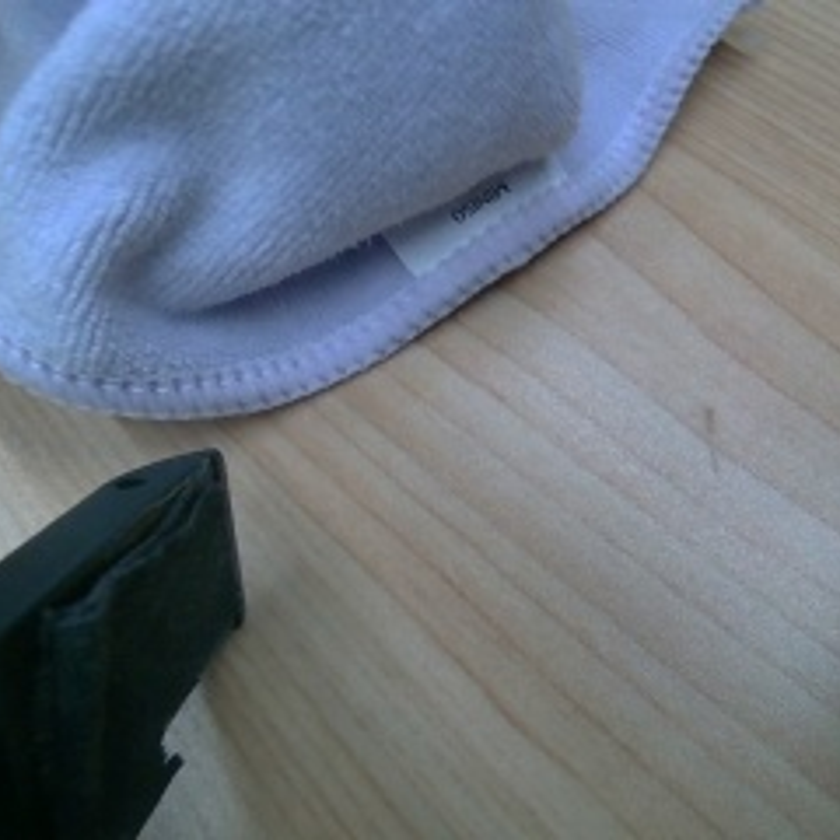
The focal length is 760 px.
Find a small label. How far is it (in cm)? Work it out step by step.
Location: (439, 232)
Endpoints: (399, 258), (545, 161)
Size in pixels = sqrt((545 - 399)^2 + (258 - 161)^2) = 175 px
Physical size: about 3.0 cm
Depth = focal length * physical size / size in pixels = 760 * 3.0 / 175 = 13.0 cm
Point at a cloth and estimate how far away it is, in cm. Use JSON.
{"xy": [274, 173], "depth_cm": 9.9}
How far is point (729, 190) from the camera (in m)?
0.132
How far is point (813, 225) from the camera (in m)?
0.129
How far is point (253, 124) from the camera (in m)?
0.094
